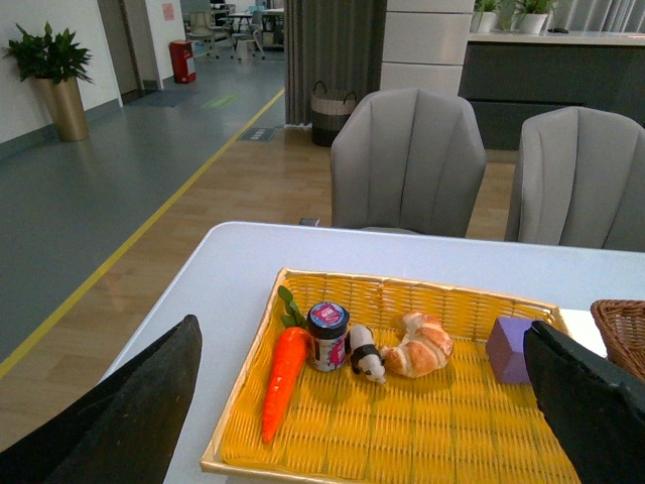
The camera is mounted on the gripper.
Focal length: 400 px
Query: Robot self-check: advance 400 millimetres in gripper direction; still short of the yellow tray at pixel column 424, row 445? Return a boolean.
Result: false
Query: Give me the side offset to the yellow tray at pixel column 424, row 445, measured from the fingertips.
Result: right by 3.9 inches
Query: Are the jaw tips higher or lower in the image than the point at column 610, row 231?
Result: lower
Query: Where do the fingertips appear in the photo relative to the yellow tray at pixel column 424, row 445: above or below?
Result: above
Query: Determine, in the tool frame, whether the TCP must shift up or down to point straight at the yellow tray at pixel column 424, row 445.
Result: down
